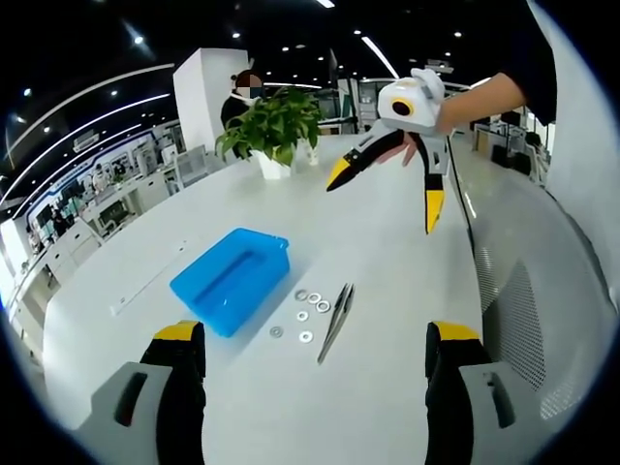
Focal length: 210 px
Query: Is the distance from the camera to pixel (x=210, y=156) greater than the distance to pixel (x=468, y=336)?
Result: yes
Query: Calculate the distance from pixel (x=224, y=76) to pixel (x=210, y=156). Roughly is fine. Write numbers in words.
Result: one hundred forty-two centimetres
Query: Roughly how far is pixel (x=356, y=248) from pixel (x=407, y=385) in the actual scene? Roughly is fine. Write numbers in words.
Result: twenty-four centimetres
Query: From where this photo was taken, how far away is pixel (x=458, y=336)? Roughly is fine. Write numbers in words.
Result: seven centimetres
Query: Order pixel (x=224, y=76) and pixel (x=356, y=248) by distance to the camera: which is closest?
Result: pixel (x=356, y=248)
